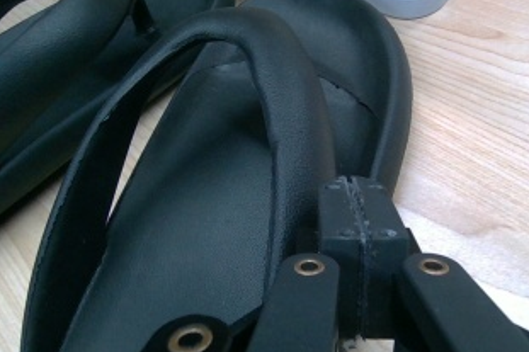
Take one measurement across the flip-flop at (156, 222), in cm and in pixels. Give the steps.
Real size ≈ 20.3 cm
Edge pixels: (22, 343), (384, 18)
Size in pixels = sqrt((384 - 22)^2 + (343 - 18)^2) = 486 px
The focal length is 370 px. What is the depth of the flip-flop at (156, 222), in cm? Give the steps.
Distance = focal length * real size / size in pixels = 370 * 20.3 / 486 = 15.5 cm
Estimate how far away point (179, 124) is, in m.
0.187
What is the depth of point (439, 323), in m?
0.056
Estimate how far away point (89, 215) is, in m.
0.161
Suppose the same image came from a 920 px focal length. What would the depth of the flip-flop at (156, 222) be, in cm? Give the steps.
Distance = focal length * real size / size in pixels = 920 * 20.3 / 486 = 38.4 cm
